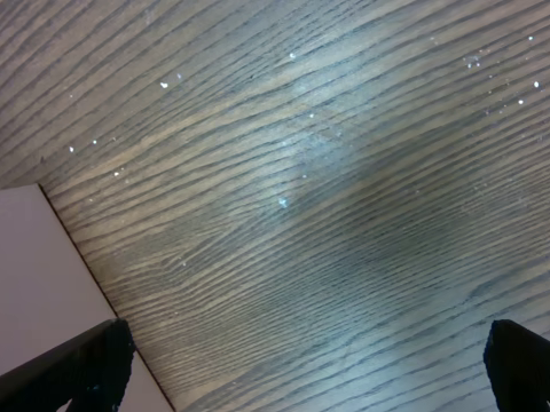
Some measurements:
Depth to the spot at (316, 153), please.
It's about 21.4 cm away.
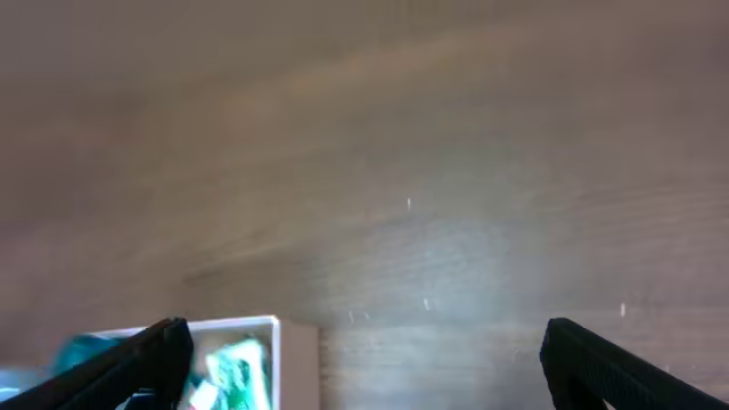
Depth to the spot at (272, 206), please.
It's about 44.8 cm away.
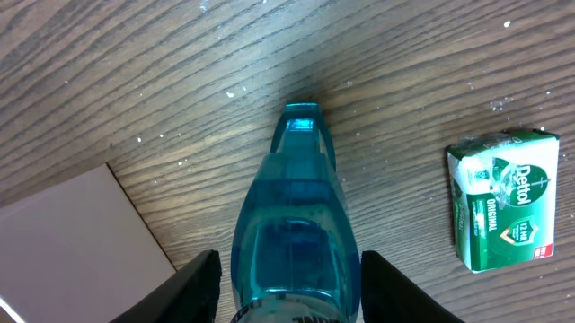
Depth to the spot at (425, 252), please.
It's about 22.7 cm away.
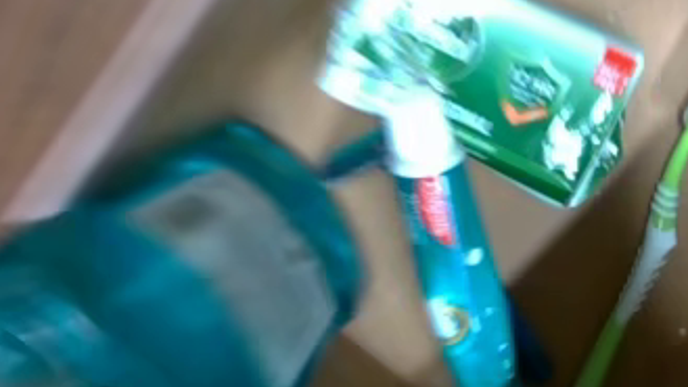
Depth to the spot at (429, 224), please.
It's about 20.7 cm away.
